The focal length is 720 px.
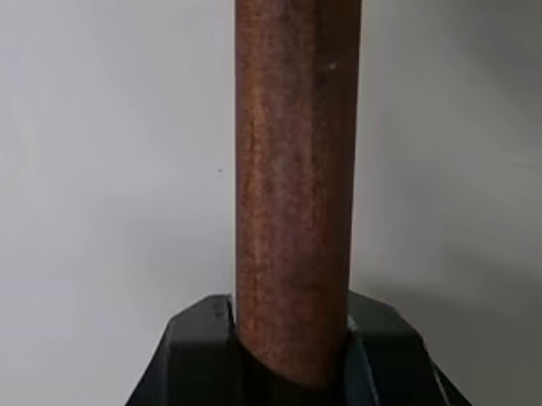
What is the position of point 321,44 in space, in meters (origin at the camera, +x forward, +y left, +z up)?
(0.070, -0.005, 0.015)

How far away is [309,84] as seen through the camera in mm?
71

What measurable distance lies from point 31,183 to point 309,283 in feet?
0.253

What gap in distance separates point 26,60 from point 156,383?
8.1 centimetres

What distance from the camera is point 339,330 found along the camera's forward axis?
0.249 feet

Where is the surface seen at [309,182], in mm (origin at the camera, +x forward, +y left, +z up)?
(72, -4, 2)

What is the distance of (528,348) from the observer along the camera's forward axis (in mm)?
120

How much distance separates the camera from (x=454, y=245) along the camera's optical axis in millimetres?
118

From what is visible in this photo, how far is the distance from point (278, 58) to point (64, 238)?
76 millimetres

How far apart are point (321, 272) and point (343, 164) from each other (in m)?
0.011

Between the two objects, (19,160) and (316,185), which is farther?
(19,160)

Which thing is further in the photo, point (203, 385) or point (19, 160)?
point (19, 160)

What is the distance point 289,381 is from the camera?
0.243ft

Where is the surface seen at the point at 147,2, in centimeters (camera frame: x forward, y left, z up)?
(12.6, 2.2, 3.5)

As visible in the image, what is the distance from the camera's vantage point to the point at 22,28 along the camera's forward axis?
0.129 m

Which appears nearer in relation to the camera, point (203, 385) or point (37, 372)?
point (203, 385)

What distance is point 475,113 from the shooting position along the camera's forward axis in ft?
0.372

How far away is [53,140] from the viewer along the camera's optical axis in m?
0.130

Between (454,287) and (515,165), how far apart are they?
21 mm

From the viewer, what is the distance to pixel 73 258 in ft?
0.432
